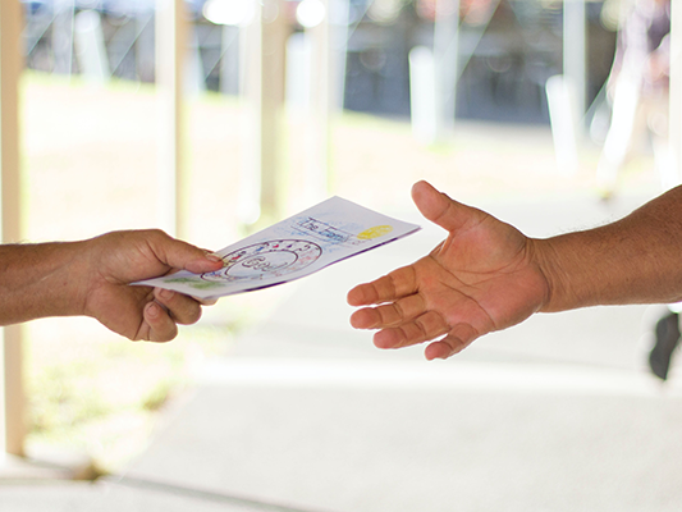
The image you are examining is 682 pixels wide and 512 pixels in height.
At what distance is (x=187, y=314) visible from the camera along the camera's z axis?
1652 millimetres

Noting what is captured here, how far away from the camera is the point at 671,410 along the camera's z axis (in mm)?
3130

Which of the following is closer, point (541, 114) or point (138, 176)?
point (138, 176)

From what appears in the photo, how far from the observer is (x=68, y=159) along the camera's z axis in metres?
8.43

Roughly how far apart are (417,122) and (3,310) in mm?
11144

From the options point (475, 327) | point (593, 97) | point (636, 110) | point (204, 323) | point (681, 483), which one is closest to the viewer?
point (475, 327)

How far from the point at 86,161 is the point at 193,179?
107 cm

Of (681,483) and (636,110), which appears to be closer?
(681,483)

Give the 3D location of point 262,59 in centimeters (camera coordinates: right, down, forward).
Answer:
(-57, -142, 621)

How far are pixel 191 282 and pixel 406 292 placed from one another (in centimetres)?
42

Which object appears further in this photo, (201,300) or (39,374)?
(39,374)

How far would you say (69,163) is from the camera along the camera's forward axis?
326 inches

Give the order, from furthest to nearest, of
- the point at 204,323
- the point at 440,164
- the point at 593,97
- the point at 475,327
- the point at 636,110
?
the point at 593,97
the point at 440,164
the point at 636,110
the point at 204,323
the point at 475,327

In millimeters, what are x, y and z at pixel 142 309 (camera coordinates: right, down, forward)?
(-390, 104, 1676)

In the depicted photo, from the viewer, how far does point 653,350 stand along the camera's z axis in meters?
3.31

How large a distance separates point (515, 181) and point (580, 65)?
3396 mm

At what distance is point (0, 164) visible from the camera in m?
2.47

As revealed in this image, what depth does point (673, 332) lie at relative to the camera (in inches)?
129

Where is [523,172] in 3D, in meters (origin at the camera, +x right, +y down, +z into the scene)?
(2.10, -0.96, 9.97)

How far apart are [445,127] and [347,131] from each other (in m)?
1.78

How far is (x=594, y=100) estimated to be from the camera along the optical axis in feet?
43.7

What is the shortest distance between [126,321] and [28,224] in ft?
16.6

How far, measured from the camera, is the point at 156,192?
7570 millimetres
